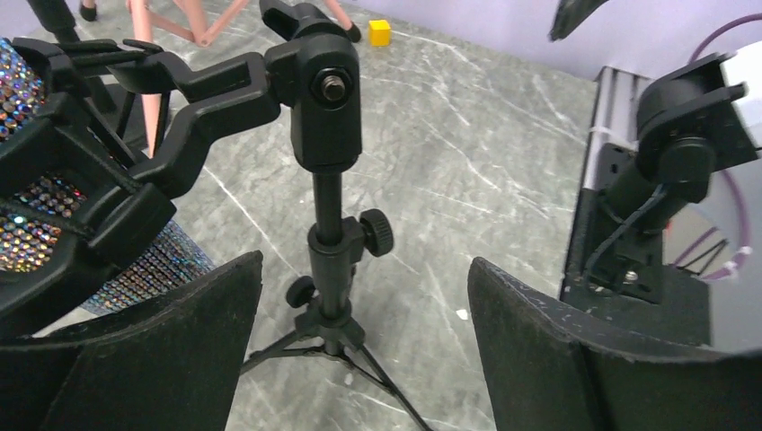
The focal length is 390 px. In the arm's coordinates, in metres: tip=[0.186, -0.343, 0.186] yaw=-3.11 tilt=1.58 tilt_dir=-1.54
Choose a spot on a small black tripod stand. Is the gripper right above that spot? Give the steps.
Small black tripod stand: at (313, 65)
Where the gripper would land: (352, 392)
Gap right in the picture ~ -0.016 m
Gap up in the picture ~ 0.006 m
Picture right, in the arm's axes = (cos(yaw), sin(yaw)) = (cos(-3.11), sin(-3.11)) = (-1.000, -0.032)
Picture up, in the arm's axes = (-sin(yaw), cos(yaw)) = (0.032, -1.000)
Move = gap right * picture right + gap up * picture up = -0.016 * (-1.000, -0.032) + 0.006 * (0.032, -1.000) = (0.016, -0.005) m
Target = tip + move = (0.186, -0.343) + (0.016, -0.005) = (0.202, -0.348) m
Length of the move = sqrt(0.016**2 + (-0.005)**2) = 0.017 m
Lined up (within 0.02 m)? 0.017 < 0.02, so yes
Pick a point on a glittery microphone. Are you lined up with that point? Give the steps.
Glittery microphone: at (172, 262)
Where the gripper would land: (352, 392)
Gap right in the picture ~ -0.068 m
Gap up in the picture ~ -0.007 m, ignoring height (the point only appears above the landing spot because of the viewpoint)
Picture right, in the arm's axes = (cos(yaw), sin(yaw)) = (cos(-3.11), sin(-3.11)) = (-1.000, -0.032)
Picture up, in the arm's axes = (-sin(yaw), cos(yaw)) = (0.032, -1.000)
Move = gap right * picture right + gap up * picture up = -0.068 * (-1.000, -0.032) + (-0.007) * (0.032, -1.000) = (0.068, 0.009) m
Target = tip + move = (0.186, -0.343) + (0.068, 0.009) = (0.254, -0.334) m
Length of the move = sqrt(0.068**2 + 0.009**2) = 0.069 m
Lined up (within 0.02 m)? 0.069 >= 0.02, so no
